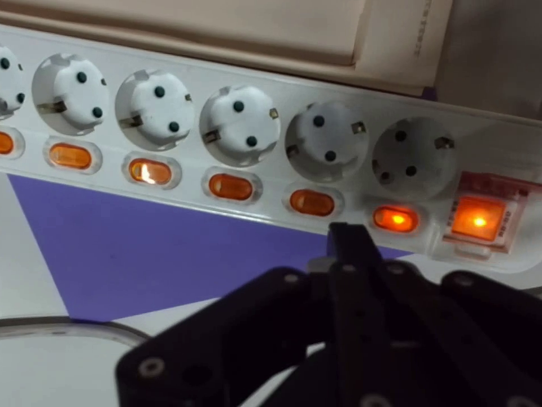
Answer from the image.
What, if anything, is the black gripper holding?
The gripper doesn't appear to be holding anything.
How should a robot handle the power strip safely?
Press only on the plastic switches and keep metal parts out of the socket holes, as the strip may be live.
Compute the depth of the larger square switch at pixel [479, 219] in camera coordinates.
0.208 meters
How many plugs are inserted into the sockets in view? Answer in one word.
Zero
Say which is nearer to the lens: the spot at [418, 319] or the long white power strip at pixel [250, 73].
the spot at [418, 319]
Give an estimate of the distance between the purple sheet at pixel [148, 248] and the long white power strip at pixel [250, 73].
0.135 meters
